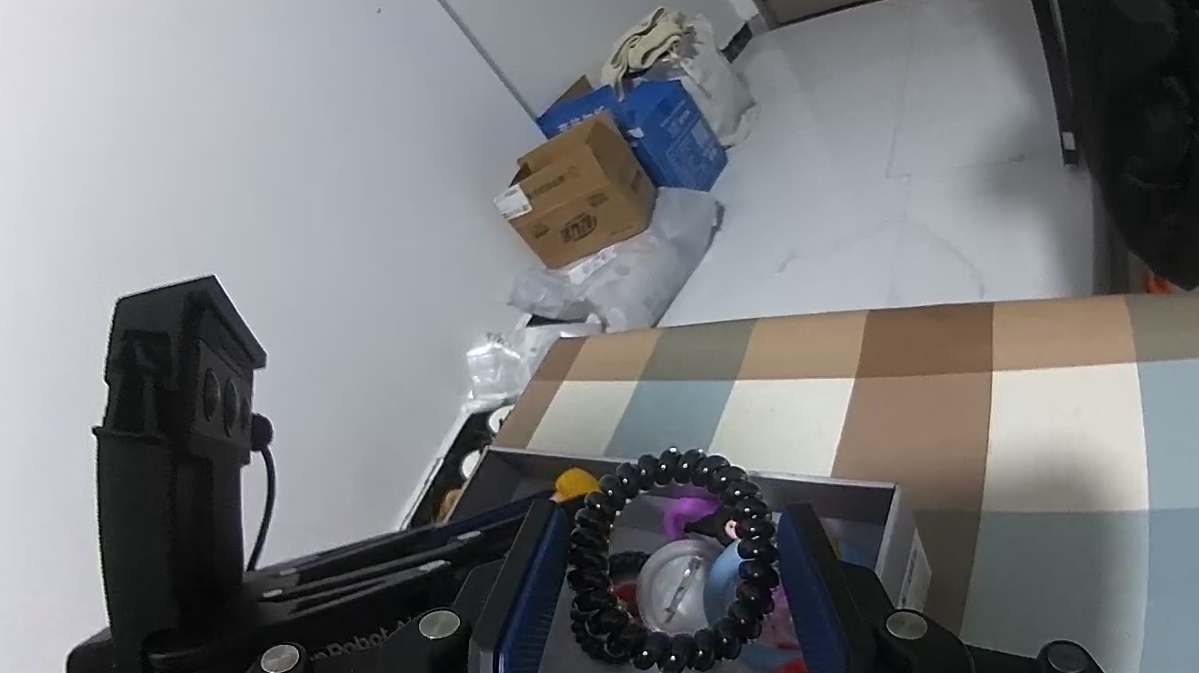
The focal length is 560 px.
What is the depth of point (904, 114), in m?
1.160
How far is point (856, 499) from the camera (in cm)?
14.5
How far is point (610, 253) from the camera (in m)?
1.115
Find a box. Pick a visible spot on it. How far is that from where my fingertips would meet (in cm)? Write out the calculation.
Where the fingertips would meet: at (677, 524), depth ≈ 12.9 cm
Box: at (579, 192), depth ≈ 106.3 cm
Ahead = object depth - fingertip depth = 106.3 - 12.9 = 93.4 cm
Right of the fingertips ≈ -18.6 cm
Down from the fingertips ≈ -39.0 cm
Straight-line distance = √(ahead² + right² + down²) = √(93.4² + (-18.6)² + (-39.0)²) = 102.9 cm
